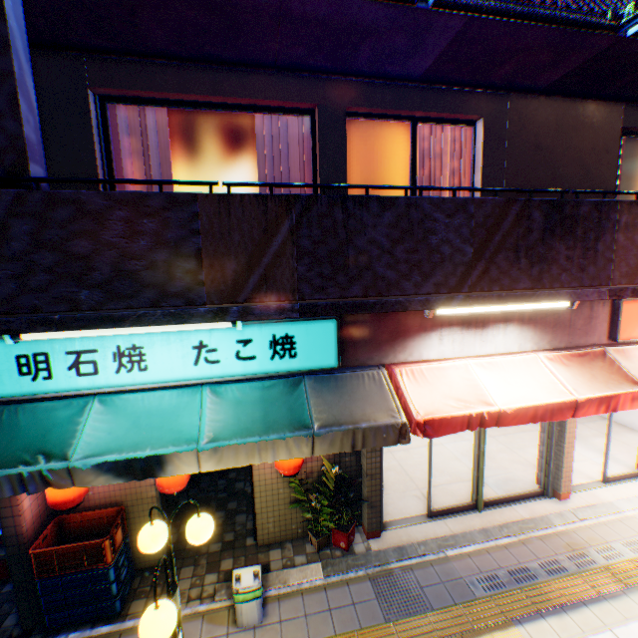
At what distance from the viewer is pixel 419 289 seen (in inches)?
140

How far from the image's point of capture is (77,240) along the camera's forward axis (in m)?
2.82

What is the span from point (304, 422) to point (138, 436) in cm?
197

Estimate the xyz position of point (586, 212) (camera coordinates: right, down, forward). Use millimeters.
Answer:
(3228, -1281, 3848)

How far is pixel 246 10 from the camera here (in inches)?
127

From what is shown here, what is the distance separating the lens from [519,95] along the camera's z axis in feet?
16.0

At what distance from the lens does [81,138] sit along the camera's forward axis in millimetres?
3832

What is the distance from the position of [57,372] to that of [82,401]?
45cm

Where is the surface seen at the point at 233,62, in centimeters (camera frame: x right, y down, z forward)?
(-107, -322, 400)

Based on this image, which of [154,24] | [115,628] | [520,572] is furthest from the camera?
[520,572]

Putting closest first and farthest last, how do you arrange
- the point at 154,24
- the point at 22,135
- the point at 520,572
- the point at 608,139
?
the point at 22,135 < the point at 154,24 < the point at 520,572 < the point at 608,139

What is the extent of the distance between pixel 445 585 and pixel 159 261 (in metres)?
5.87

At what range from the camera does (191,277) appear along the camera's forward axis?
3.05m

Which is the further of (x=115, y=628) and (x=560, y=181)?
(x=560, y=181)

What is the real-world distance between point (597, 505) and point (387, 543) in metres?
4.24

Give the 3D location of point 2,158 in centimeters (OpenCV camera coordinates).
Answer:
(-271, -138, 273)

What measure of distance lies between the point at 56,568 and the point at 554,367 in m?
7.73

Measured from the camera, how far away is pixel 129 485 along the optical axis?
4953 millimetres

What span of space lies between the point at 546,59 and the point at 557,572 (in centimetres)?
731

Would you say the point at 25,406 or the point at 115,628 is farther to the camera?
the point at 115,628

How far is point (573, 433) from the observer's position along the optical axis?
6137mm

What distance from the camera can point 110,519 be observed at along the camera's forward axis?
4.86 meters

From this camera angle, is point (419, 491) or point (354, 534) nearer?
point (354, 534)
